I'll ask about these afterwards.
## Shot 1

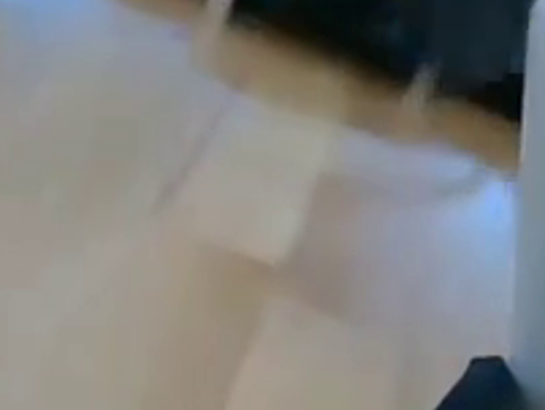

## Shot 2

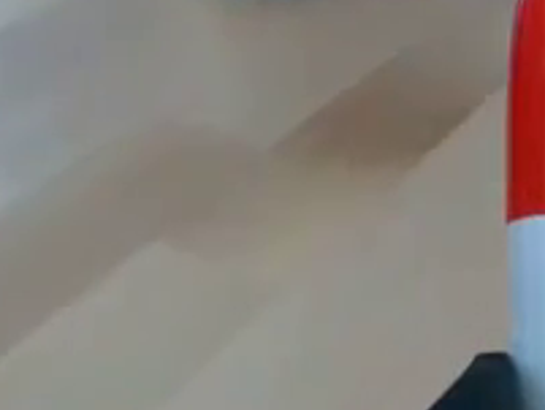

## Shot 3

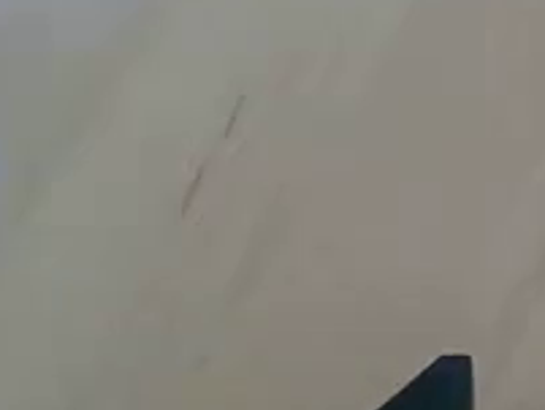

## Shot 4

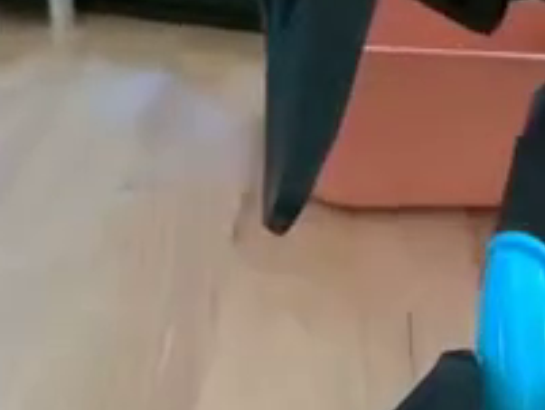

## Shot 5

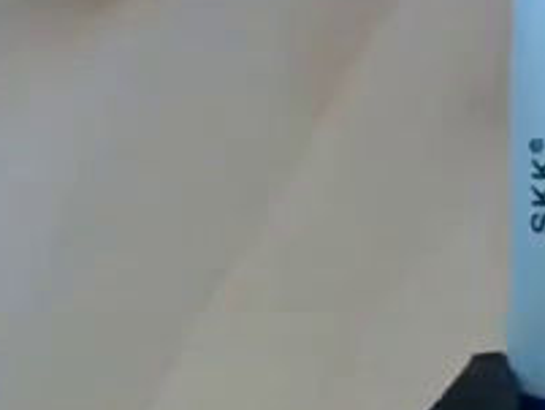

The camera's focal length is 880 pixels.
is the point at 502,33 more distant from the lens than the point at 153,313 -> yes
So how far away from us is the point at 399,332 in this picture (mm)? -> 222mm
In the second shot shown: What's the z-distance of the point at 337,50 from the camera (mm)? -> 367mm
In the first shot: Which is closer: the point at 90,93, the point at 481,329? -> the point at 481,329
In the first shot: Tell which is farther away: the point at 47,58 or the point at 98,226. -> the point at 47,58
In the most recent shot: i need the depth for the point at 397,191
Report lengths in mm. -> 248mm
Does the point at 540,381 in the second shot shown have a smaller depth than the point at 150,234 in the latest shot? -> yes
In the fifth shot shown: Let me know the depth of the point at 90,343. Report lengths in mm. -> 235mm
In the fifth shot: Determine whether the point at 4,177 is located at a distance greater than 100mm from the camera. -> yes
